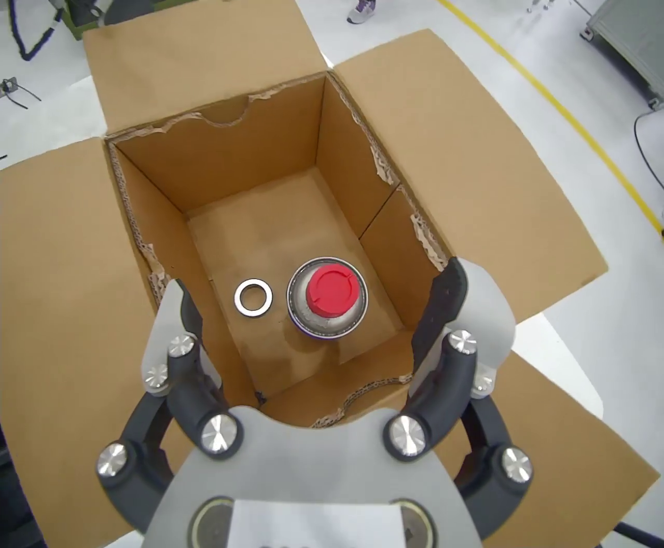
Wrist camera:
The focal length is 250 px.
**Which object lies further away from the lens, the spot at (375, 57) or the spot at (509, 275)?**
The spot at (375, 57).

**Tell me how far into the scene the open cardboard box located at (248, 63) sits, measured from the camera. Answer in mm.**
243 mm.

**does the camera sit more than 30 mm from the spot at (478, 459)
(yes/no)**
Yes.

**Out of the spot at (59, 120) and the spot at (77, 346), which one is the farther away?**
The spot at (59, 120).

**what is distance of the spot at (109, 178) to the camera
Answer in mm.**
204 mm.

**I'm wondering how far the open cardboard box located at (248, 63) is from the spot at (478, 459). Answer in mm.**
335 mm.

